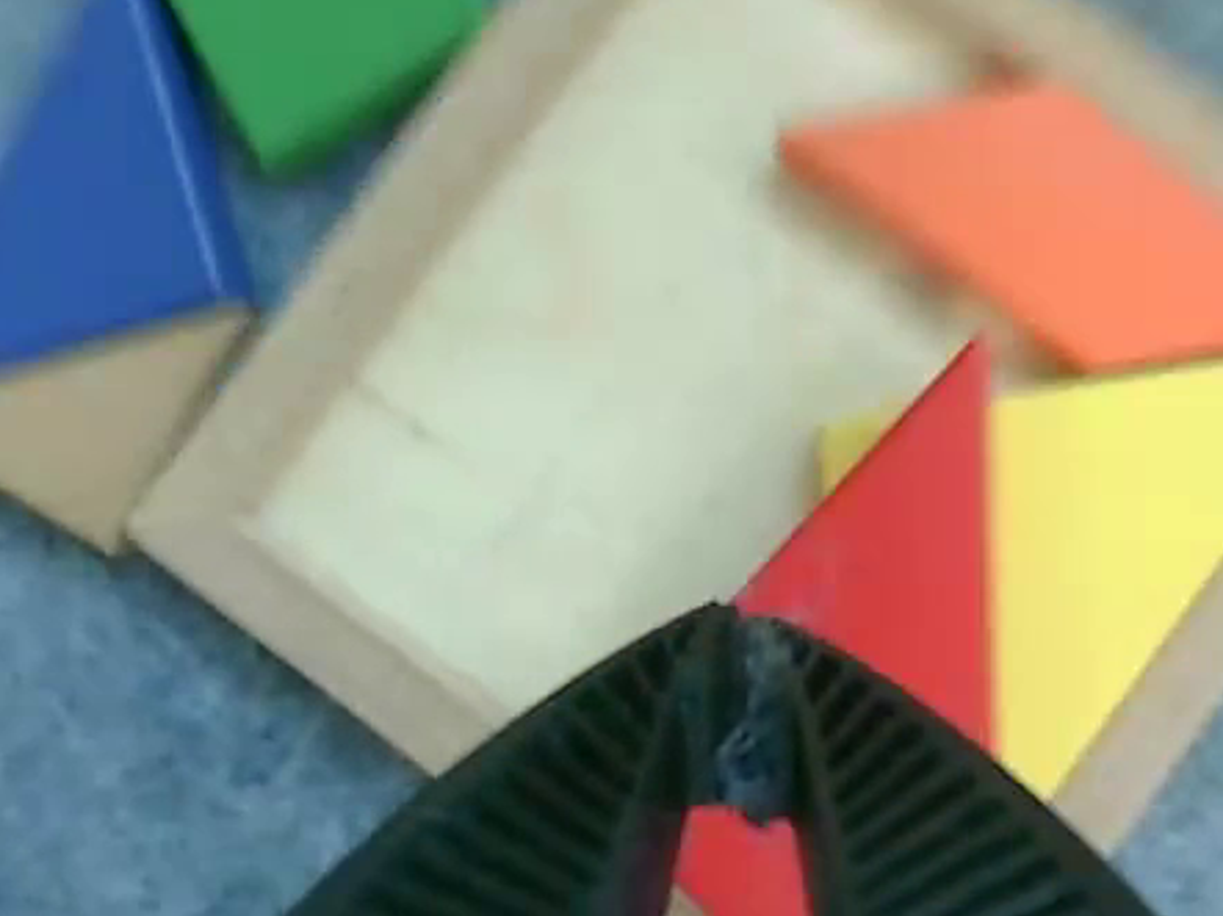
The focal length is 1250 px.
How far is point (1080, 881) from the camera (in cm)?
8.9
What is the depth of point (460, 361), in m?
0.182
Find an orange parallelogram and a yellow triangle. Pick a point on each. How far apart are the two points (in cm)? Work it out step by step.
Orange parallelogram: pixel (1069, 211), depth ≈ 18.1 cm
Yellow triangle: pixel (1149, 491), depth ≈ 17.5 cm
Offset across the image ≈ 4.1 cm
Depth offset = 18.1 − 17.5 = 0.6 cm
Distance = √(offset across the image² + depth offset²) = √(4.1² + 0.6²) = 4.1 cm
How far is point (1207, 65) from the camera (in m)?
0.190
